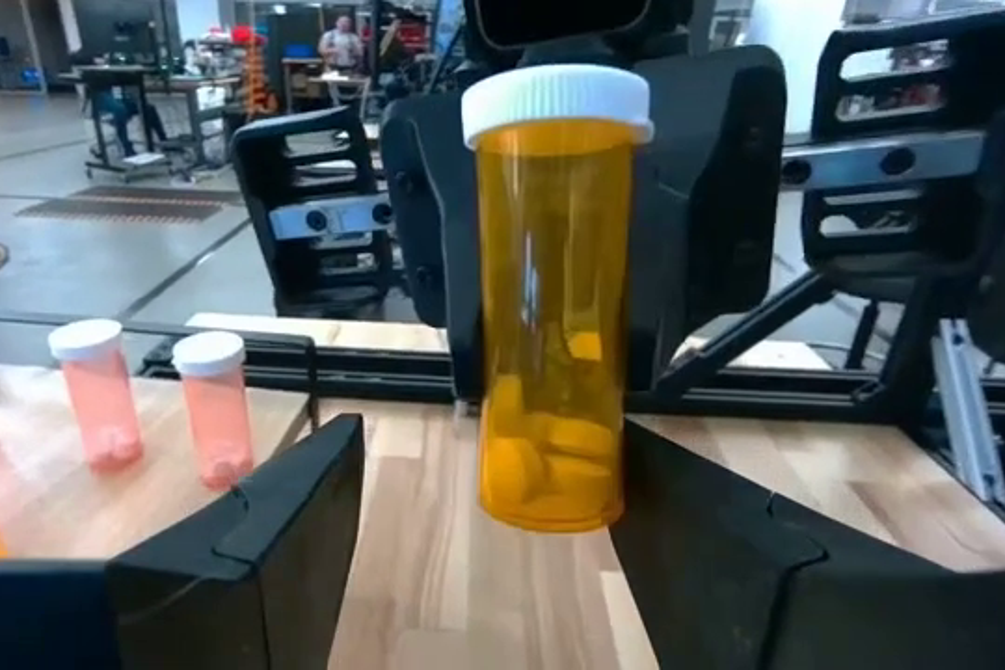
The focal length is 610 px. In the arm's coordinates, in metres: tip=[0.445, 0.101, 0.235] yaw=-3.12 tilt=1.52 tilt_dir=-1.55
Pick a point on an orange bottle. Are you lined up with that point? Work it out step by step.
Orange bottle: at (553, 300)
Going straight down, the gripper lands at: (491, 445)
Offset right in the picture ≈ 0.007 m
Offset up in the picture ≈ -0.011 m (measured in the arm's xy plane; from this camera angle, the point appears above the landing spot)
Picture right, in the arm's axes = (cos(yaw), sin(yaw)) = (cos(-3.12), sin(-3.12)) = (-1.000, -0.022)
Picture up, in the arm's axes = (-sin(yaw), cos(yaw)) = (0.022, -1.000)
Move = offset right * picture right + offset up * picture up = 0.007 * (-1.000, -0.022) + (-0.011) * (0.022, -1.000) = (-0.007, 0.011) m
Target = tip + move = (0.445, 0.101) + (-0.007, 0.011) = (0.438, 0.112) m
Length of the move = sqrt((-0.007)^2 + 0.011^2) = 0.013 m
Lined up (within 0.02 m)? 0.013 < 0.02, so yes
